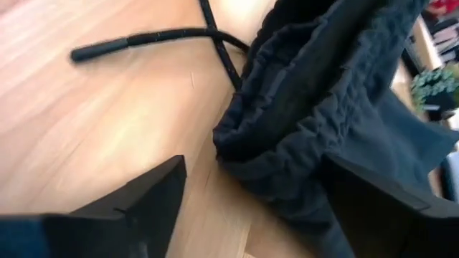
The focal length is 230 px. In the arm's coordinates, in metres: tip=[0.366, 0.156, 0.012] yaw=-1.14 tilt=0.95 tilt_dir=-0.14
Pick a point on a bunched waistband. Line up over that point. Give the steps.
Bunched waistband: pixel (294, 136)
Going straight down, the gripper lands at: (252, 169)
Error right in the image ≈ 0.001 m
Error up in the image ≈ 0.009 m
Image right, in the arm's axes = (cos(yaw), sin(yaw)) = (cos(-1.14), sin(-1.14)) = (0.418, -0.909)
Image up, in the arm's axes = (-sin(yaw), cos(yaw)) = (0.909, 0.418)
Move = error right × image right + error up × image up = 0.001 × (0.418, -0.909) + 0.009 × (0.909, 0.418) = (0.009, 0.003) m
Target = tip + move = (0.366, 0.156) + (0.009, 0.003) = (0.375, 0.159) m
Length of the move = √(0.009² + 0.003²) = 0.009 m
Lined up before the move (within 0.02 m)? 0.009 < 0.02, so yes
